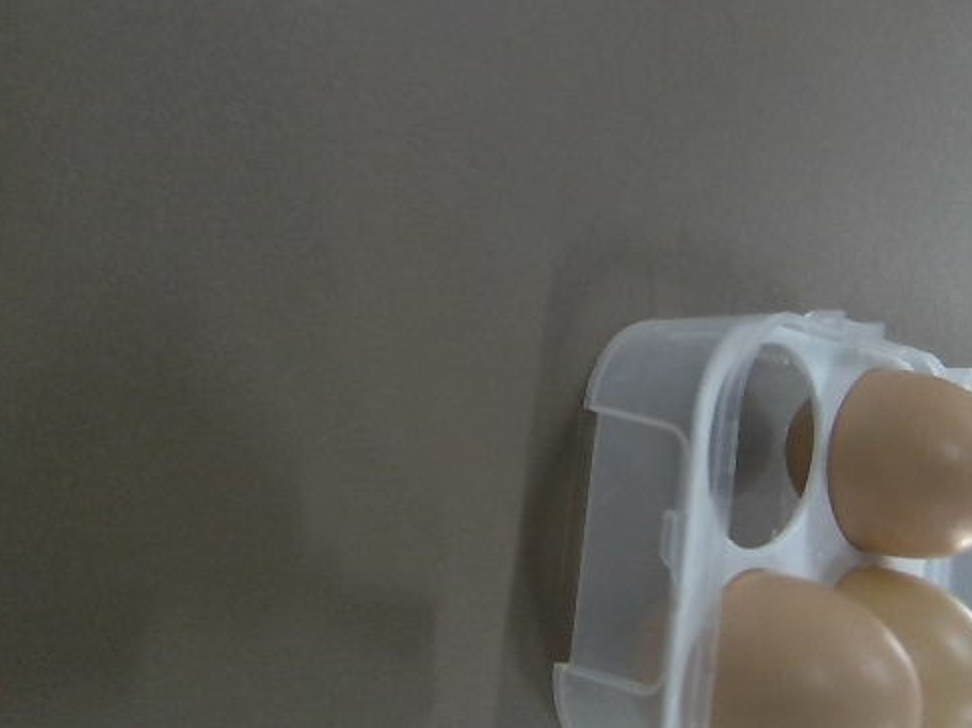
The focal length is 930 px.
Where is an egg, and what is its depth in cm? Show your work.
Position in the image: (927, 475)
Edge pixels: (927, 377), (927, 557)
Size in the image = 557 - 377 = 180 px
True size ≈ 3.9 cm
Distance from the camera = focal length · true size / size in the image = 930 · 3.9 / 180 = 20.1 cm
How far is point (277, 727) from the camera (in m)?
0.149
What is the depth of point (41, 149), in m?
0.125
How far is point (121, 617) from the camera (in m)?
0.133
